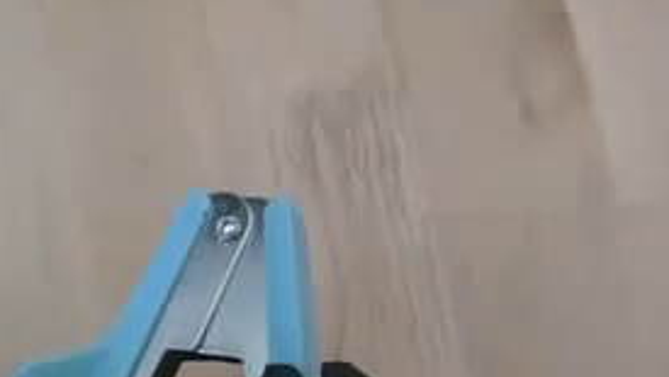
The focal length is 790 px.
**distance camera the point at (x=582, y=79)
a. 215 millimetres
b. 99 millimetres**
a

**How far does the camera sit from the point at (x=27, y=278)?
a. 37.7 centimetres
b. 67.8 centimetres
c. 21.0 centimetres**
c

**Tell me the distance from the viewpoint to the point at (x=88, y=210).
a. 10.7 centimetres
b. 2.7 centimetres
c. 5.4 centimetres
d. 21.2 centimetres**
d

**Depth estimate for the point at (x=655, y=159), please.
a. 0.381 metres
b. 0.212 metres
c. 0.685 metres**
b

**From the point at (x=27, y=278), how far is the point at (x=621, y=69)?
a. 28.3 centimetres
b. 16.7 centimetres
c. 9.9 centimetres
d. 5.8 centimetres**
b

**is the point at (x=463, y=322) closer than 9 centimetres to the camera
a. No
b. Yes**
a

